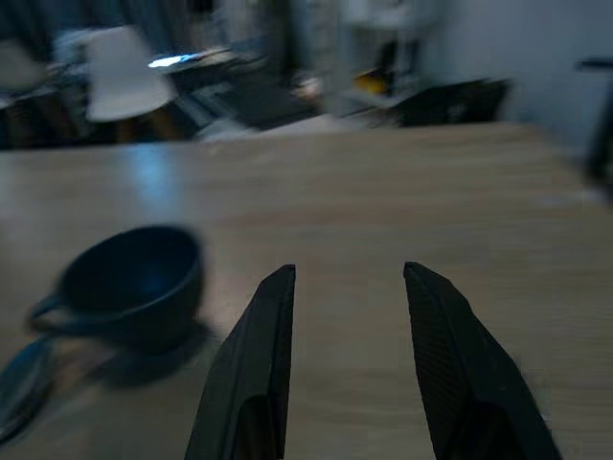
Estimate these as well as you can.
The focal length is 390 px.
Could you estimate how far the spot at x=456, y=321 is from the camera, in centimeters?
7.8 cm
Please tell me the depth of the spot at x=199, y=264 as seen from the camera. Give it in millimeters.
241 mm
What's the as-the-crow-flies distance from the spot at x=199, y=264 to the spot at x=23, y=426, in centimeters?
13.9 cm
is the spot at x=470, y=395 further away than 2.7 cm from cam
Yes
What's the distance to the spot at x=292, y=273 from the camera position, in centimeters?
9.9 cm
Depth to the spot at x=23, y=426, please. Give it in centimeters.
23.0 cm
